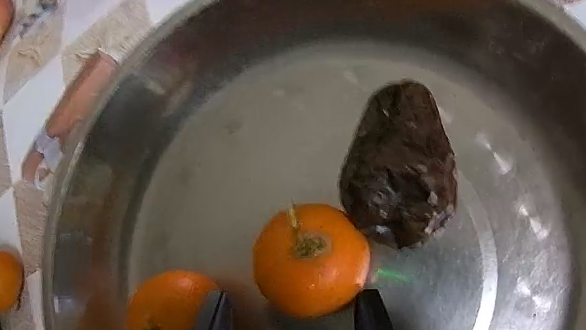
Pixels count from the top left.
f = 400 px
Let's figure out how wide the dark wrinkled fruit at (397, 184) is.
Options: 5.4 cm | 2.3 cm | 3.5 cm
3.5 cm

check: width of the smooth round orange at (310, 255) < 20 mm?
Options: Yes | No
No

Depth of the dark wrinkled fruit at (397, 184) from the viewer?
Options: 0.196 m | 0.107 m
0.107 m

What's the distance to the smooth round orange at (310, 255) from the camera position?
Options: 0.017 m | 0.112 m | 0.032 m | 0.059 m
0.112 m

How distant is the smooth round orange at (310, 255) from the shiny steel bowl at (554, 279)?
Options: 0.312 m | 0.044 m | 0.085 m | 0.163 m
0.085 m

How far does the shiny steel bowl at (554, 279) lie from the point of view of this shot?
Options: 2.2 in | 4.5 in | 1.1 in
4.5 in

